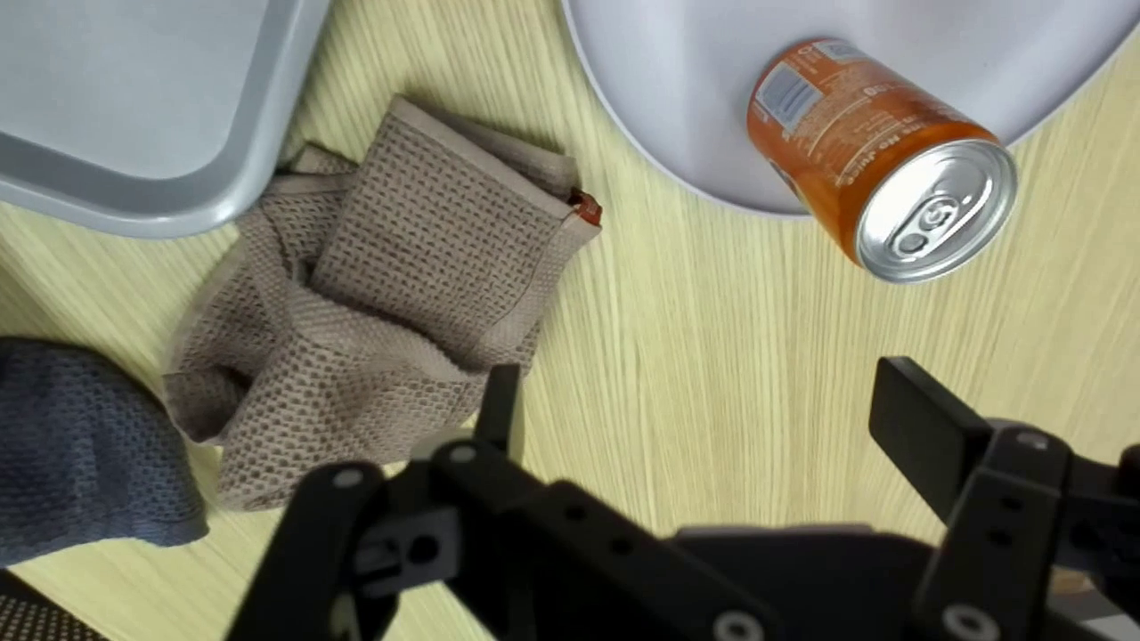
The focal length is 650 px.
> To pick up the orange can, how wide is it across (millimeters)?
~56mm.
> Estimate the camera's range to the round grey plate. (in millimeters)
~279mm.
> What is the depth value of the dark blue cloth located at (84, 444) (millimeters)?
~307mm.
> What size is the orange can along its longest edge (millimeters)?
~111mm.
